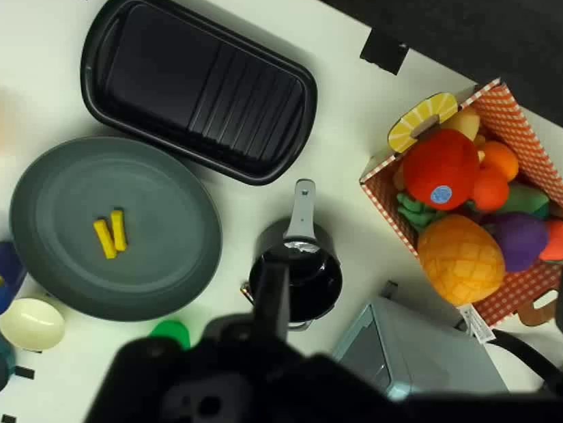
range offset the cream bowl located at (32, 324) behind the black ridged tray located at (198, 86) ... 11.2 cm
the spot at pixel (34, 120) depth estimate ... 60.9 cm
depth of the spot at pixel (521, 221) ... 54.2 cm
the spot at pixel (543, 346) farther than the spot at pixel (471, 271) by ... 23.0 cm
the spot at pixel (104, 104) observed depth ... 58.4 cm
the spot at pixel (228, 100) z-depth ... 59.0 cm
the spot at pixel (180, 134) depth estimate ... 60.5 cm
